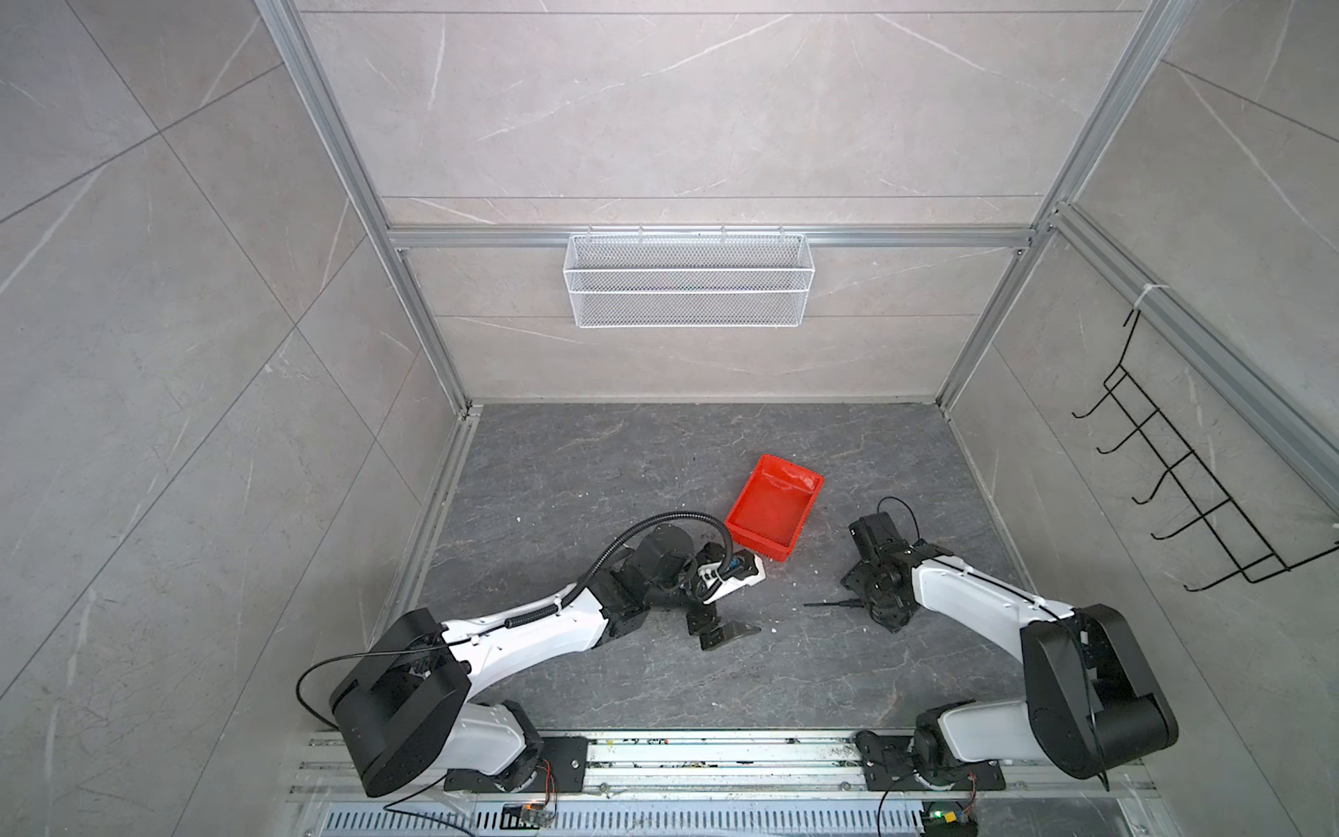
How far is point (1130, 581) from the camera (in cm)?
77.8
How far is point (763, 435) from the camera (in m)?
1.171
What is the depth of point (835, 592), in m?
0.932
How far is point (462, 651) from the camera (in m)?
0.455
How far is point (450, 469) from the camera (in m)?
1.136
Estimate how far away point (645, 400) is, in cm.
125.4
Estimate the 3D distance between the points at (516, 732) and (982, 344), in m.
1.140
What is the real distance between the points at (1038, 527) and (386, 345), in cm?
130.5
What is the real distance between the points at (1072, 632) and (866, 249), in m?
0.750
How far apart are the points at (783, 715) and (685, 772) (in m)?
0.171
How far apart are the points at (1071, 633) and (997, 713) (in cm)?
13.5
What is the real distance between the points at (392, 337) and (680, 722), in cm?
87.2
